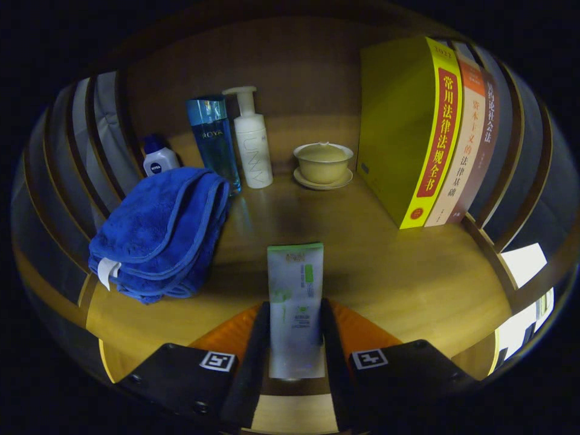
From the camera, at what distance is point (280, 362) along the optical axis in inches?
3.49

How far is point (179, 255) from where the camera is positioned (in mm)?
151

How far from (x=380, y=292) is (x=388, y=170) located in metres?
0.17

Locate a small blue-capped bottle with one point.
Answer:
[158,157]

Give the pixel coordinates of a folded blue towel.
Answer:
(161, 232)

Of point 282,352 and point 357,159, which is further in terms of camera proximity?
point 357,159

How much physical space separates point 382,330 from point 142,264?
0.19 m

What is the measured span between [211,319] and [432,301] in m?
0.21

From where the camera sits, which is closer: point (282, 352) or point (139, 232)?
point (282, 352)

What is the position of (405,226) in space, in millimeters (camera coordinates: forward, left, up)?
(212, -140, -11)

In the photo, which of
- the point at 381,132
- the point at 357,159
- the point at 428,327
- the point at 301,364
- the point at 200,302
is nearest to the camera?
the point at 301,364

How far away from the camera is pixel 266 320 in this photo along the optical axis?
0.11 meters

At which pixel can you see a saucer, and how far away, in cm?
(324, 186), 28.2 cm

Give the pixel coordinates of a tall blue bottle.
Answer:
(214, 142)

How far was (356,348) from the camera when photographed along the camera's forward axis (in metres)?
0.07

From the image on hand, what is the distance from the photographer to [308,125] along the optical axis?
29.3 centimetres

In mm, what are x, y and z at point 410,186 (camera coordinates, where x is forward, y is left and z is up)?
(179, -126, 38)

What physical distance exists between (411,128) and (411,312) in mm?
202

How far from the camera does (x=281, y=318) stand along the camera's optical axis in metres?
0.11

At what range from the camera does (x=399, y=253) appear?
0.618 feet

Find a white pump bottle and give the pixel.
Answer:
[253, 142]

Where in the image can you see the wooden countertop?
(406, 272)

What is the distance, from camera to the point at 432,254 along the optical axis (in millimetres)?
178
